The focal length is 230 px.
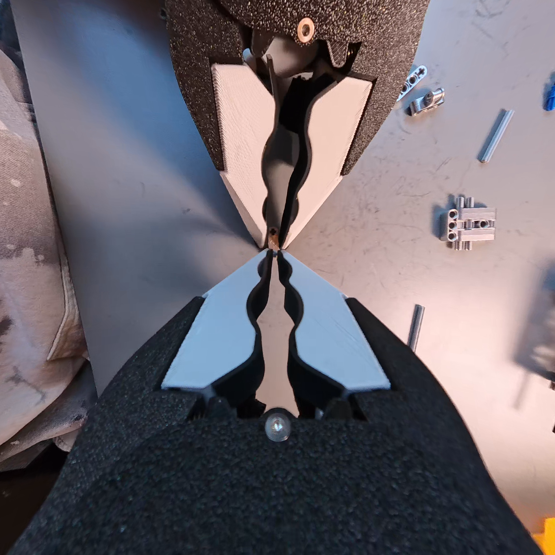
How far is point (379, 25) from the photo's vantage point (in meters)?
0.08

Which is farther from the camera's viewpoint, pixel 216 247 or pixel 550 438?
pixel 550 438

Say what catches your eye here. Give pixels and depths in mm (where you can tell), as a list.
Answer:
- long grey axle [495,135]: 172 mm
- grey connector [426,101]: 162 mm
- short grey axle [416,327]: 186 mm
- grey block assembly [468,222]: 175 mm
- thin blue beam [413,81]

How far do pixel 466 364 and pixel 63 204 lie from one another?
334mm

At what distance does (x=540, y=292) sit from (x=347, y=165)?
0.662 feet

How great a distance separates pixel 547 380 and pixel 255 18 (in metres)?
0.32

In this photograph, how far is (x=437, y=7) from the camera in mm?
164

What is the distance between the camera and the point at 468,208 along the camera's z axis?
0.565 ft

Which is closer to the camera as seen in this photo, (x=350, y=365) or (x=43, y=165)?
(x=350, y=365)

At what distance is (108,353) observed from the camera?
0.18 m

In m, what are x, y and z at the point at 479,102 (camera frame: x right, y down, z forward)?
(0.149, -0.129, 0.172)

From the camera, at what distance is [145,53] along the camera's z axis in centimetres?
15.8

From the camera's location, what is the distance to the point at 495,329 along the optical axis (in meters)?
0.19

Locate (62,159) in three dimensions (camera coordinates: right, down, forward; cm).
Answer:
(-14.9, -8.2, 16.2)

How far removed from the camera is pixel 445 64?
0.17 meters

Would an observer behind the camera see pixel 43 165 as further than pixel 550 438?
No

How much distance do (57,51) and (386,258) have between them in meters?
0.27

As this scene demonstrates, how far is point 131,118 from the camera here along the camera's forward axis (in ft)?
0.53
